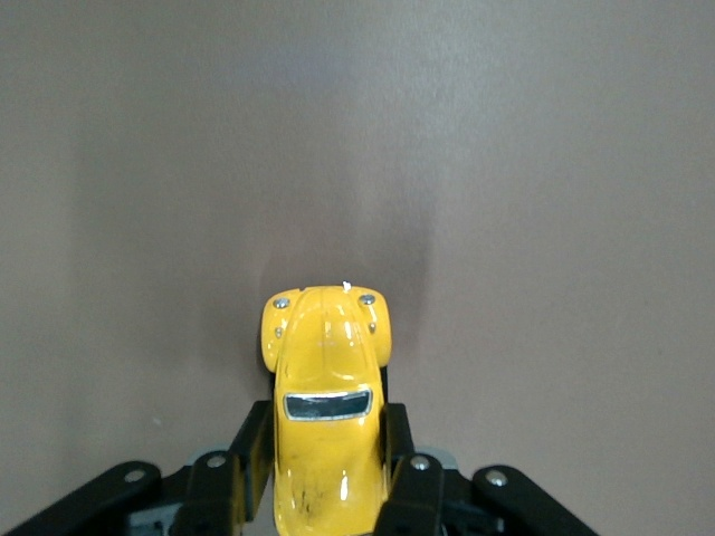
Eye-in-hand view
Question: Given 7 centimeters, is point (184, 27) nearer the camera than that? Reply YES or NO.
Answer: NO

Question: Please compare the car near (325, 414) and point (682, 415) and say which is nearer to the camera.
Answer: The car near (325, 414)

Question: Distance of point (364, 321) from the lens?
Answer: Around 15.4 centimeters

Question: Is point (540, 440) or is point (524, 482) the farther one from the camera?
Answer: Point (540, 440)

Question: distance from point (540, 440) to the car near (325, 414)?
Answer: Around 9.9 centimeters

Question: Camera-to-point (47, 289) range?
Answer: Around 16.3 centimeters

